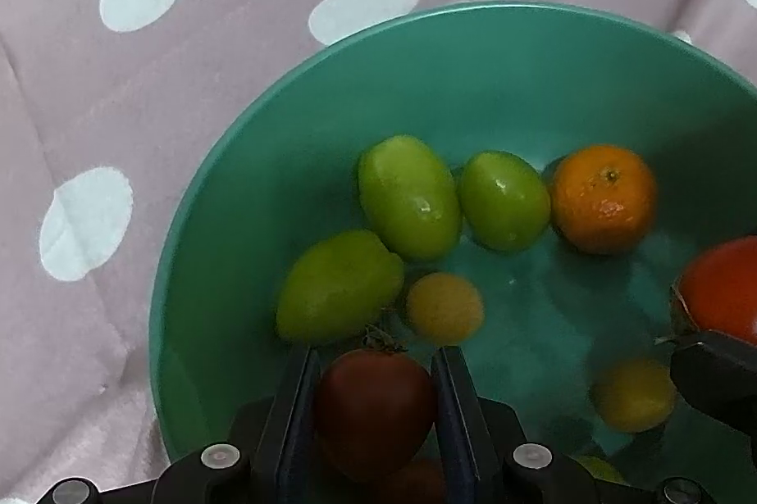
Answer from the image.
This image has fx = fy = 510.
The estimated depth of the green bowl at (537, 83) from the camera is 18 cm.
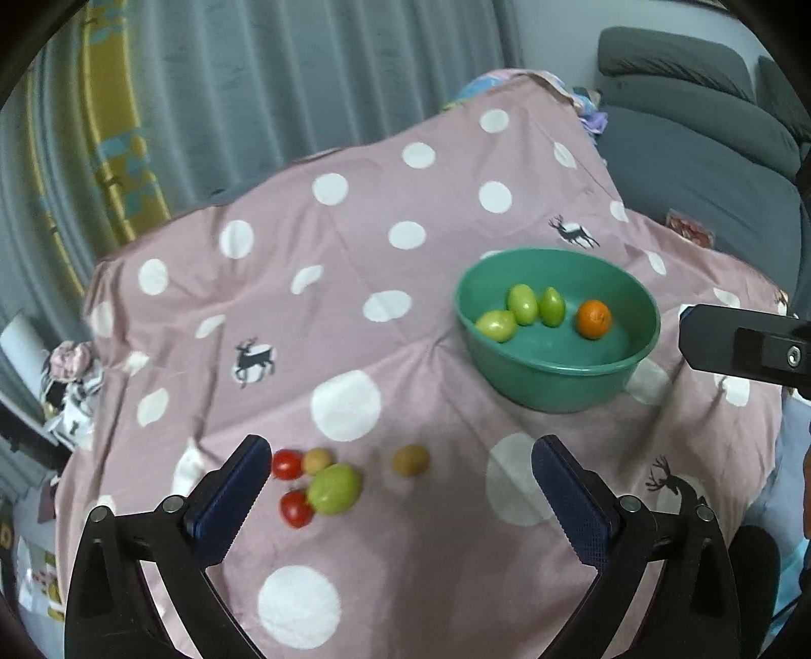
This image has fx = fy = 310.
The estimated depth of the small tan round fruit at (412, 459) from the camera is 23 cm.
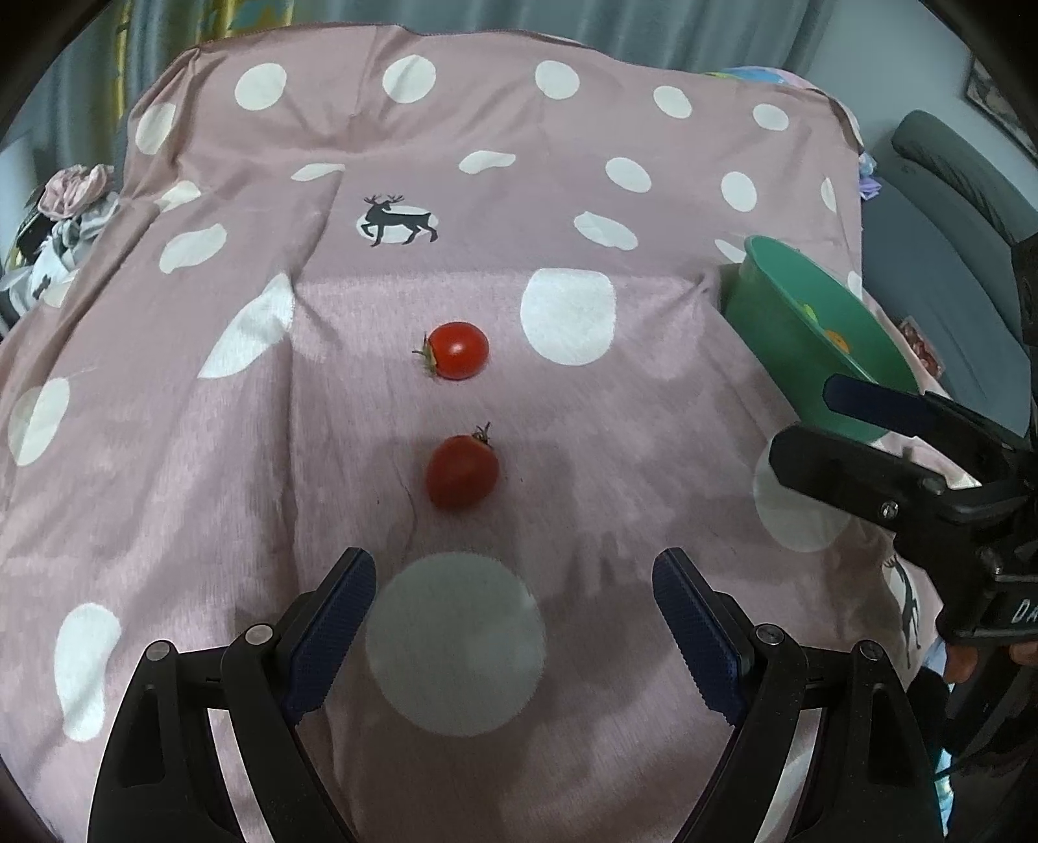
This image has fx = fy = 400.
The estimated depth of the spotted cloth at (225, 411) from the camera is 14 cm.
